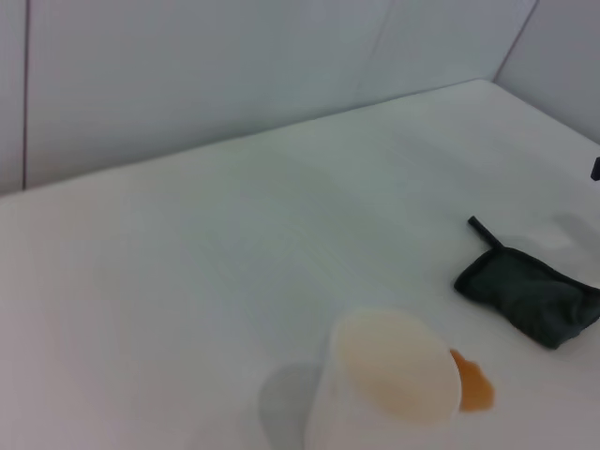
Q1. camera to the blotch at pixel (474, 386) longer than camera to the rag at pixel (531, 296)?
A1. nope

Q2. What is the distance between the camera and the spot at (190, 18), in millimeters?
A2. around 467 mm

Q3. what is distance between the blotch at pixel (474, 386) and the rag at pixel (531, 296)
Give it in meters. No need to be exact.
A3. around 0.11 m

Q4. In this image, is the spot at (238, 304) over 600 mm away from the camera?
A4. nope

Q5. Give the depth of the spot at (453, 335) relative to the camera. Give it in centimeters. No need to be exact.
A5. around 45 cm

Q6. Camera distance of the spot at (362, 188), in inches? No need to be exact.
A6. around 23 in

